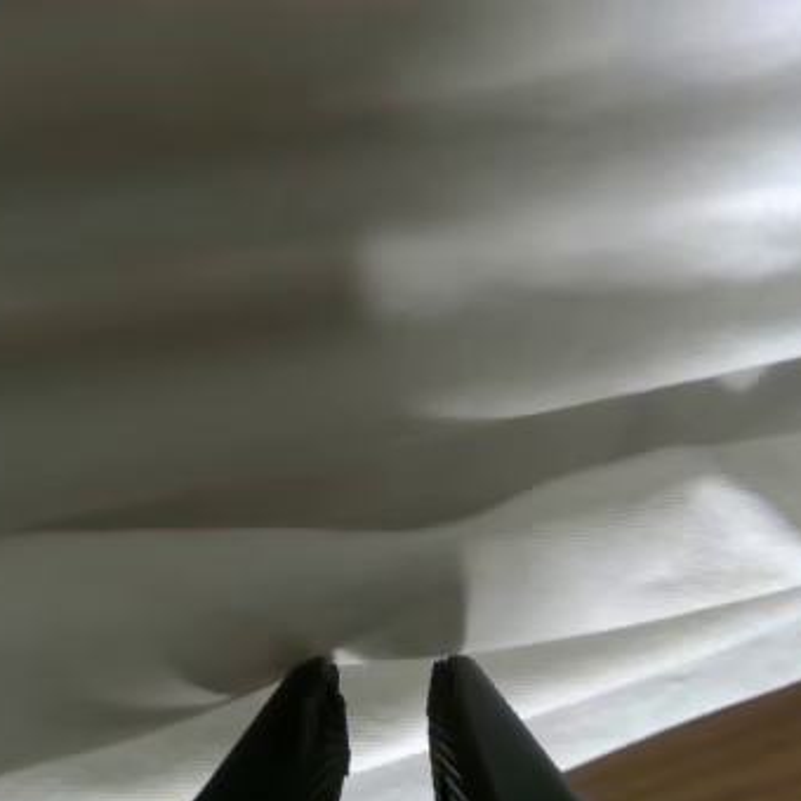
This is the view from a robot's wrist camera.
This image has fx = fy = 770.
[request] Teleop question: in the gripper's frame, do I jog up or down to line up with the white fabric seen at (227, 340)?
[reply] up
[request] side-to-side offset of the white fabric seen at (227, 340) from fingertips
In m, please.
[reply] left: 0.017 m
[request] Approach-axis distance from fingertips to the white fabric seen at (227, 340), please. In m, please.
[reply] 0.012 m
